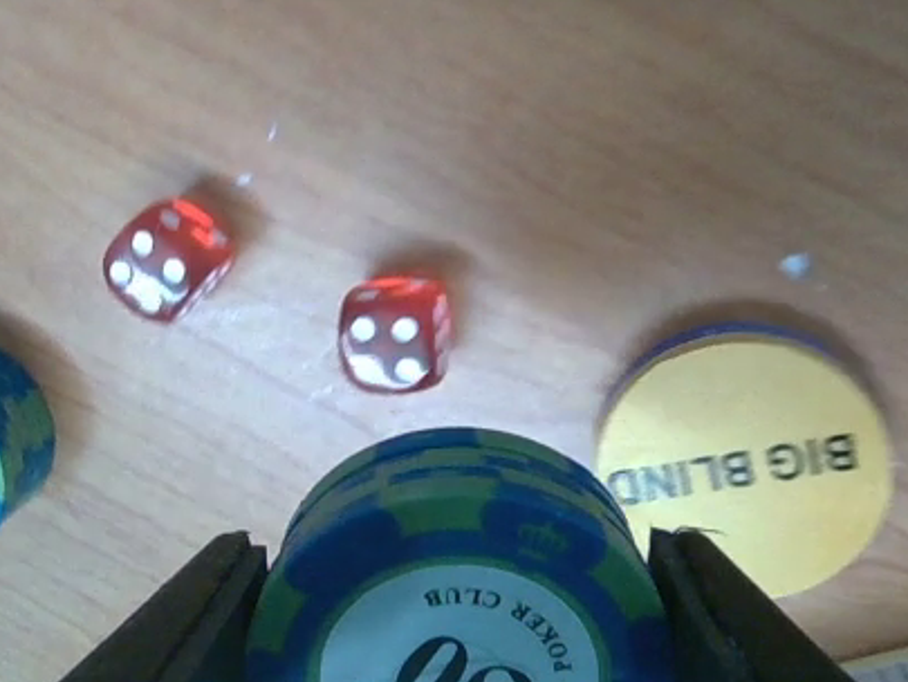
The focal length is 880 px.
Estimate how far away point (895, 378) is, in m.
0.144
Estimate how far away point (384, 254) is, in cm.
15.4
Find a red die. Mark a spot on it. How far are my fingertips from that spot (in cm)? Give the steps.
Where the fingertips would meet: at (456, 577), depth ≈ 9.5 cm
Red die: at (169, 254), depth ≈ 14.5 cm
Ahead = object depth - fingertip depth = 14.5 - 9.5 = 5.0 cm
Right of the fingertips ≈ -4.7 cm
Down from the fingertips ≈ -3.6 cm
Total distance = sqrt(ahead^2 + right^2 + down^2) = sqrt(5.0^2 + (-4.7)^2 + (-3.6)^2) = 7.7 cm
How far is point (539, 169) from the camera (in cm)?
14.6
